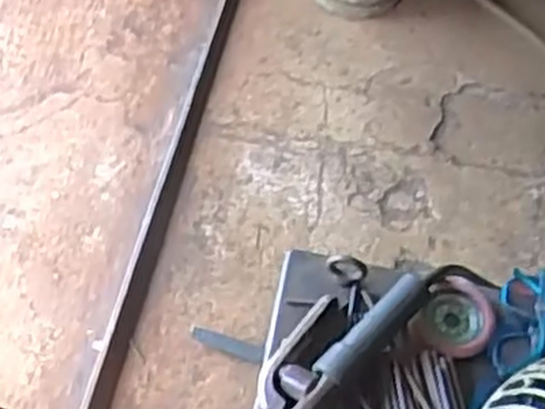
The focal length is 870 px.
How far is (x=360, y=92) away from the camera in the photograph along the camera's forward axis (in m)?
1.660

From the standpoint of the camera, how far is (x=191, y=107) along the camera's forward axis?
1619 mm

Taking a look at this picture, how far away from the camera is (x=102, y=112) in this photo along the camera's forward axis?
5.395ft

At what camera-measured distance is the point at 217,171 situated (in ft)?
5.124

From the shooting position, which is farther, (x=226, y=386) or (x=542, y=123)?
(x=542, y=123)

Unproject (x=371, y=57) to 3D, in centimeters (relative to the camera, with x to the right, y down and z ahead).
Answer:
(19.2, -28.5, 170.2)

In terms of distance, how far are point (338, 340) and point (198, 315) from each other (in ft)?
2.143

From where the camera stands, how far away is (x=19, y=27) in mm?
1827

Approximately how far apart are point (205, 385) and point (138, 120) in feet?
1.766

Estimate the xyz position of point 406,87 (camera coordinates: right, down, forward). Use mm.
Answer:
(252, -219, 1647)

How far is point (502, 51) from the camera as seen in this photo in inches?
67.24

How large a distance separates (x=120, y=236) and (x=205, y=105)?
1.003 feet

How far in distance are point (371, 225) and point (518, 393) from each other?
76.3cm

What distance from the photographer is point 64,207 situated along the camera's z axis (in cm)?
153.2

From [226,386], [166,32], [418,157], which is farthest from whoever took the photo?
[166,32]

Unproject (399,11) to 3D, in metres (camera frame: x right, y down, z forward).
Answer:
(0.255, -0.387, 1.753)

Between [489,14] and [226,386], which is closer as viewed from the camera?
[226,386]

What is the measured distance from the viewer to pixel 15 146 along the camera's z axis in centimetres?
163.7

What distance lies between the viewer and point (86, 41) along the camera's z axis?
177.9cm

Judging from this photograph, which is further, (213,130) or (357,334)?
(213,130)

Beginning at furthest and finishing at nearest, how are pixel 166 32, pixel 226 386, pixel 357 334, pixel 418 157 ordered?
pixel 166 32 → pixel 418 157 → pixel 226 386 → pixel 357 334

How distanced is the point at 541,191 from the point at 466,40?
1.201 ft

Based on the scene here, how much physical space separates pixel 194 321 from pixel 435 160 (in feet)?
1.710
